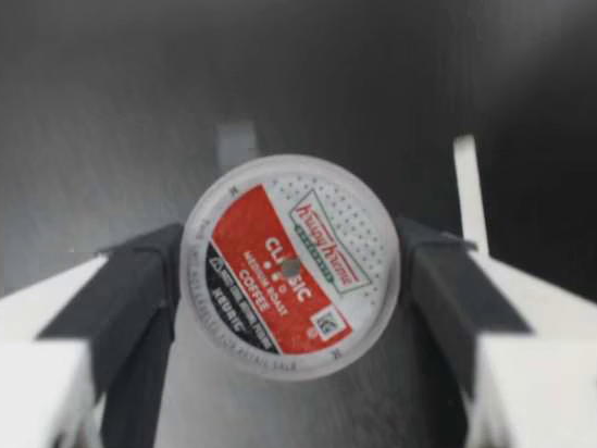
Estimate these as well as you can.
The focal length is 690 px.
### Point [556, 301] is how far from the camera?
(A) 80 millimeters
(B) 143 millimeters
A

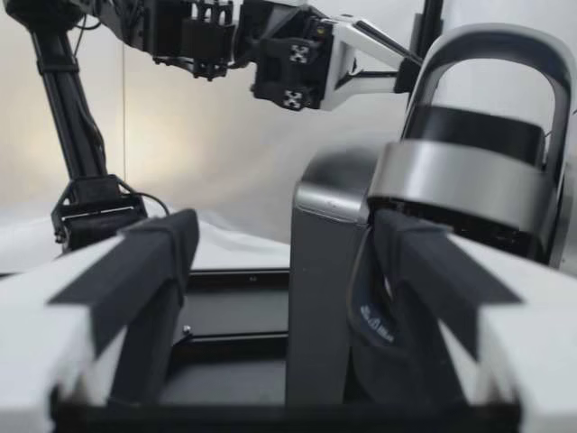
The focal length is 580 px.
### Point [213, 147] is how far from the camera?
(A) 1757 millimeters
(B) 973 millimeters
B

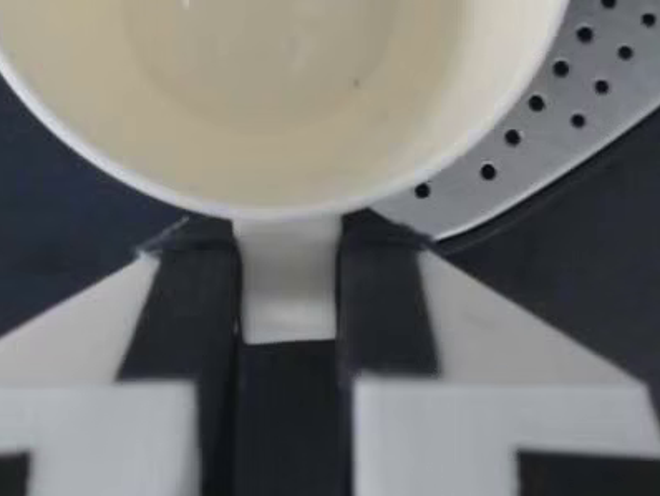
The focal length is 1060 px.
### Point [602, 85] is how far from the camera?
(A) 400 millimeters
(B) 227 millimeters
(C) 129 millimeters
B

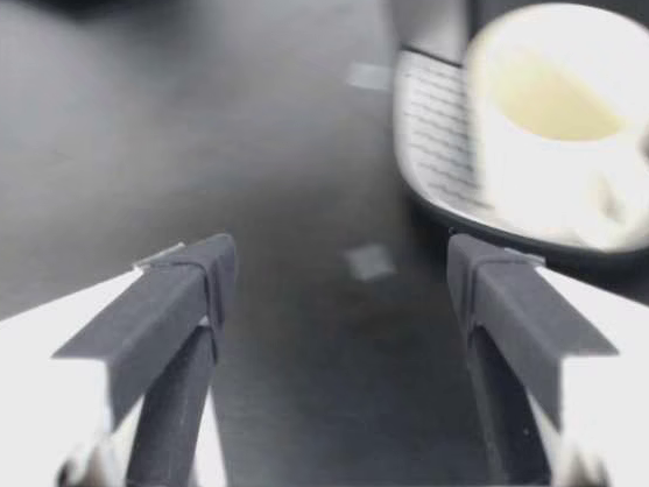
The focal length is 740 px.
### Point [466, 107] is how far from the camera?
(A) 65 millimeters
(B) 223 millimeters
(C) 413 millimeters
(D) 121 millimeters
C

